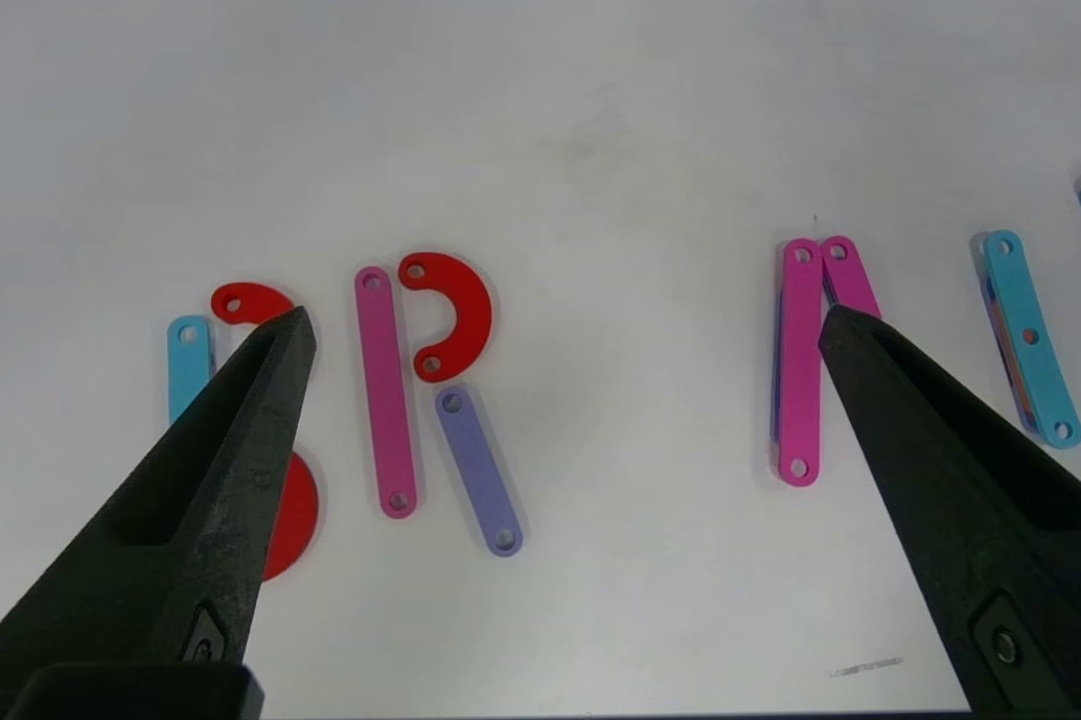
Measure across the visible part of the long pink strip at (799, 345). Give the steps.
Physical size ≈ 13.0 cm
Opposite edges: (797, 485), (802, 239)
Size in the image = √((802 − 797)² + (485 − 239)²) = 246 px
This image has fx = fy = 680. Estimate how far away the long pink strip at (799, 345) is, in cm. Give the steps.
Distance from the camera = focal length × physical size ÷ size in the image = 680 × 13.0 ÷ 246 = 35.9 cm
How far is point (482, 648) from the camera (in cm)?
31.9
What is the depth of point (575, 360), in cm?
35.2
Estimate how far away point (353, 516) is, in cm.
33.0
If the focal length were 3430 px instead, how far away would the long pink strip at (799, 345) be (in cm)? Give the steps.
Distance from the camera = focal length × physical size ÷ size in the image = 3430 × 13.0 ÷ 246 = 181.3 cm
